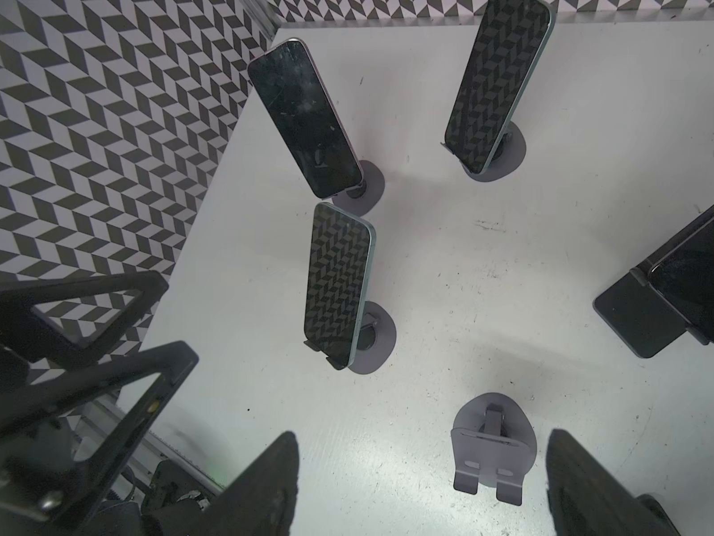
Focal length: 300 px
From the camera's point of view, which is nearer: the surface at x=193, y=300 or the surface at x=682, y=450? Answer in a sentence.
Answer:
Measured from the camera, the closer of the surface at x=193, y=300 and the surface at x=682, y=450 is the surface at x=682, y=450.
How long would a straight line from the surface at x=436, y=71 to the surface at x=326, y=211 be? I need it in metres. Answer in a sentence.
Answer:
A straight line from the surface at x=436, y=71 to the surface at x=326, y=211 would be 0.321 m long.
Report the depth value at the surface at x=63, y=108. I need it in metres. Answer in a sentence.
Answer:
The surface at x=63, y=108 is at a depth of 0.481 m.
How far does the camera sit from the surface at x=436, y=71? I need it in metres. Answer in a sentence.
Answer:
The surface at x=436, y=71 sits 0.452 m from the camera.
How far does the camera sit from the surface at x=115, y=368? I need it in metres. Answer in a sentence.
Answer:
The distance between the lens and the surface at x=115, y=368 is 0.158 m.
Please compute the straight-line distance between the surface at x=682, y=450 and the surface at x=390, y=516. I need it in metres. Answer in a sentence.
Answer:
From the surface at x=682, y=450 to the surface at x=390, y=516 it is 0.294 m.
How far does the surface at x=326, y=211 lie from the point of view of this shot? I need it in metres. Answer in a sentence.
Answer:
The distance from the camera to the surface at x=326, y=211 is 0.287 m.
